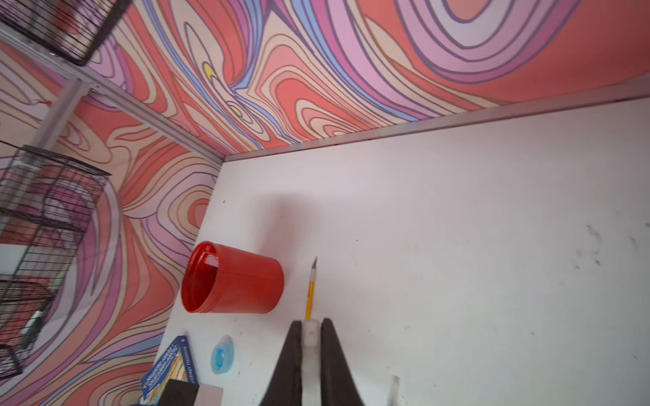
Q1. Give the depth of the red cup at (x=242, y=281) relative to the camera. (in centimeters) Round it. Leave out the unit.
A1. 37

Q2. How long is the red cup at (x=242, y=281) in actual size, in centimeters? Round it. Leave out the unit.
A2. 18

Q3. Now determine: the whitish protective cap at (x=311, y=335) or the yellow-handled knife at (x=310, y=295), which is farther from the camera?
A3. yellow-handled knife

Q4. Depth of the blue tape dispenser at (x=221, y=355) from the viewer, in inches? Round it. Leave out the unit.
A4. 18

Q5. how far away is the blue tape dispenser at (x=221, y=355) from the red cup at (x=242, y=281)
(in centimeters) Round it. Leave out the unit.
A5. 21

